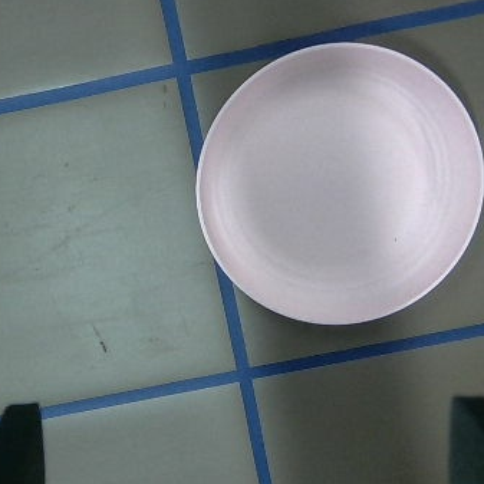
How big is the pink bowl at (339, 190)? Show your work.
Physical size ≈ 19.9 cm
Opposite edges: (238, 286), (442, 82)
Size in pixels = √((442 − 238)² + (286 − 82)²) = 288 px
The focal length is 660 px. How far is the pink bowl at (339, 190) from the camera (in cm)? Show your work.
Distance = focal length × physical size / size in pixels = 660 × 19.9 / 288 = 45.6 cm
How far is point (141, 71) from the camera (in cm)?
47.2
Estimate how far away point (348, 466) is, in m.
0.53
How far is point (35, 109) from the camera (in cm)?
47.8
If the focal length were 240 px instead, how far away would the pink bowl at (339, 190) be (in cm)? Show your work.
Distance = focal length × physical size / size in pixels = 240 × 19.9 / 288 = 16.6 cm
